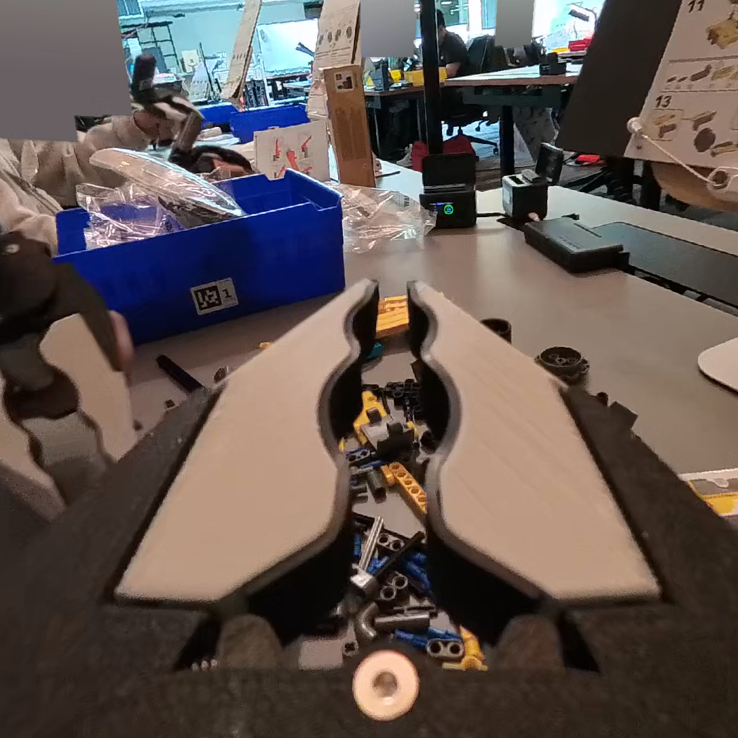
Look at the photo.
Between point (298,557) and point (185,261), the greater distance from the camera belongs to point (185,261).
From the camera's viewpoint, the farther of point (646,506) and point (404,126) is point (404,126).
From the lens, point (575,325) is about 46.0 cm away.
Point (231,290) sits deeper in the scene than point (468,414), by 45.7 cm.
